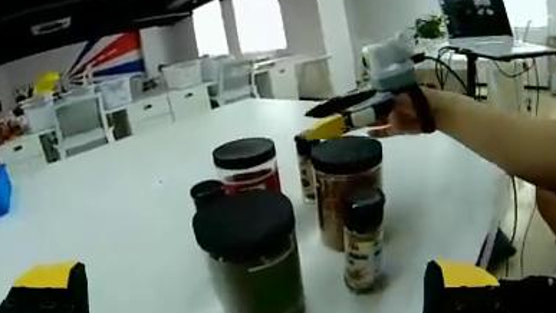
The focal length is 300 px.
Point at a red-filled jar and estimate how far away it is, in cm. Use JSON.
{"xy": [246, 162], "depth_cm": 36.9}
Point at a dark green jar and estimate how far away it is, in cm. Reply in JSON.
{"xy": [246, 231], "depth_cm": 21.5}
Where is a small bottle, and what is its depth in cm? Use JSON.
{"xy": [364, 239], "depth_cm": 24.5}
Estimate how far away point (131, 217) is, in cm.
50.4
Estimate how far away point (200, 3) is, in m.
6.12
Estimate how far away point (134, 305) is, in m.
0.29
